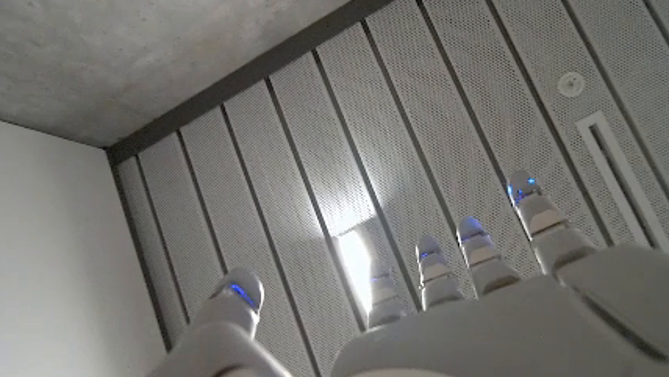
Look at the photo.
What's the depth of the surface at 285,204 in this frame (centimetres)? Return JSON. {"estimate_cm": 122.2}
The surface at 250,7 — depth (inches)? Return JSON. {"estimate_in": 42.6}
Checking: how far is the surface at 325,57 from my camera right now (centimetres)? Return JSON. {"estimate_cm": 122.5}
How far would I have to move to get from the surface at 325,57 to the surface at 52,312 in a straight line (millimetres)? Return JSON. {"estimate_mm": 1084}
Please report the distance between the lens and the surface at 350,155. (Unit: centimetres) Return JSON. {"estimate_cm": 115.9}
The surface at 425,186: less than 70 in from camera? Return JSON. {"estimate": true}
